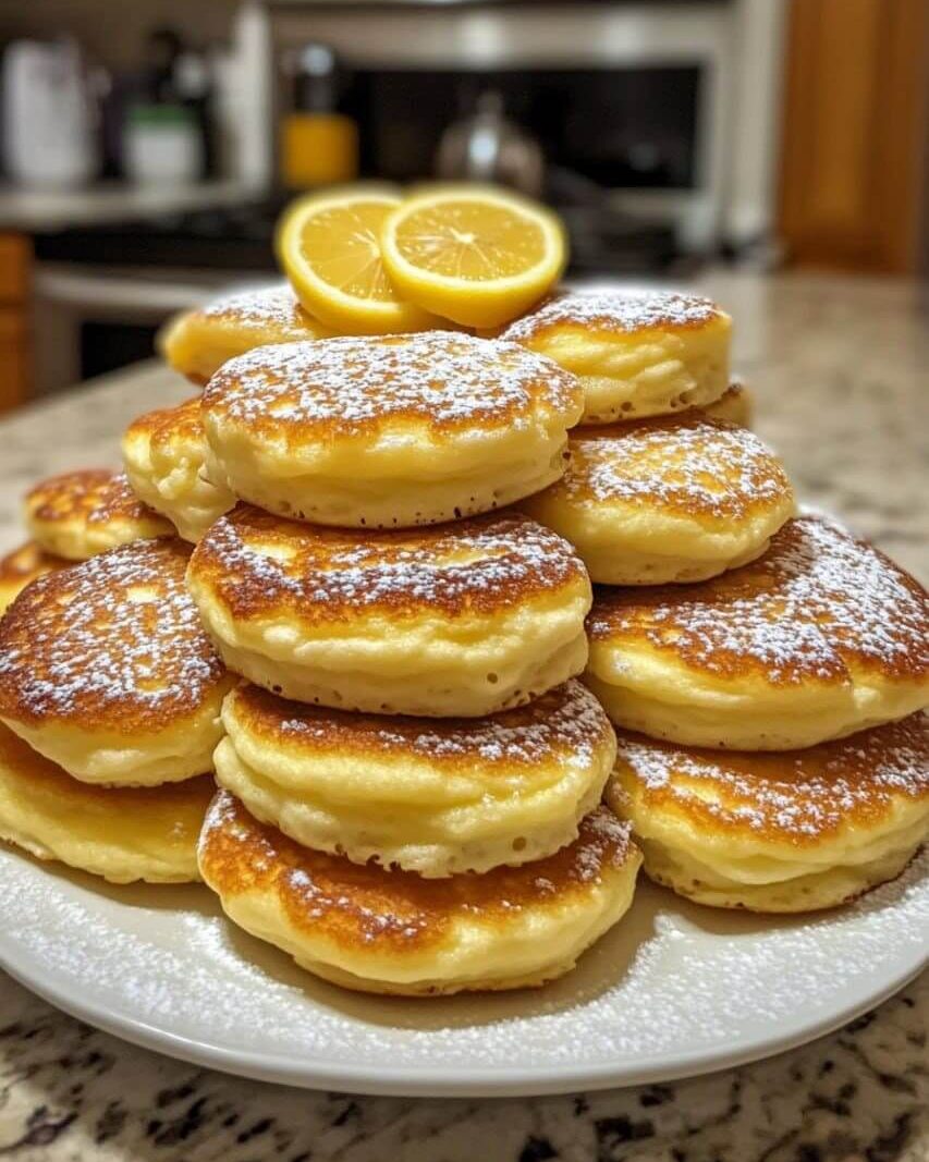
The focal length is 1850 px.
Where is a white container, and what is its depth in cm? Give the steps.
Location: (161, 145)
Edges: (137, 105), (185, 183)
Apparent size = √((185 − 137)² + (183 − 105)²) = 92 px
Physical size ≈ 10.1 cm
Distance = focal length × physical size ÷ apparent size = 1850 × 10.1 ÷ 92 = 203.1 cm
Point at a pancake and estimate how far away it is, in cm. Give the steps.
Location: (418, 909)
Edges: (209, 885), (618, 917)
Apparent size = √((618 − 209)² + (917 − 885)²) = 410 px
Physical size ≈ 10.2 cm
Distance = focal length × physical size ÷ apparent size = 1850 × 10.2 ÷ 410 = 46.0 cm
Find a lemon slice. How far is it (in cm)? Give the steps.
Location: (474, 254)
Edges: (380, 244), (564, 260)
Apparent size = √((564 − 380)² + (260 − 244)²) = 185 px
Physical size ≈ 5.7 cm
Distance = focal length × physical size ÷ apparent size = 1850 × 5.7 ÷ 185 = 57.0 cm
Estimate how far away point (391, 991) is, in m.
0.452
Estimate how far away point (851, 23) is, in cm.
180.3
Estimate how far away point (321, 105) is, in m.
1.949
